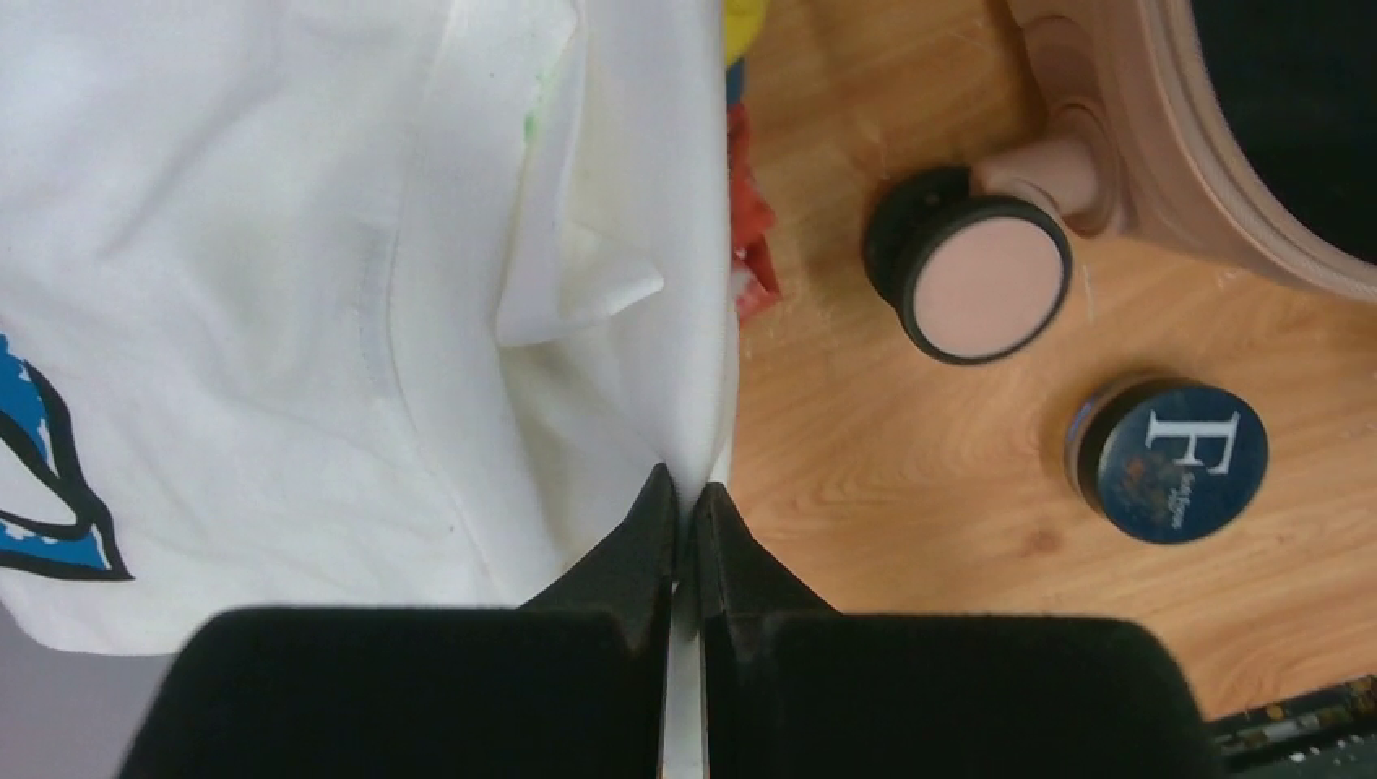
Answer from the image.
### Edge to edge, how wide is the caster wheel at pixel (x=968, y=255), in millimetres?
70 millimetres

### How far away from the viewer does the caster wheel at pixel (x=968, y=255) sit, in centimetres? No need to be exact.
21 centimetres

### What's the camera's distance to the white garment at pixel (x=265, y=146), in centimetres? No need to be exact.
23 centimetres

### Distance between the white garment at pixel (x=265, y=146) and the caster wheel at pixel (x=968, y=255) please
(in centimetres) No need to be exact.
23 centimetres

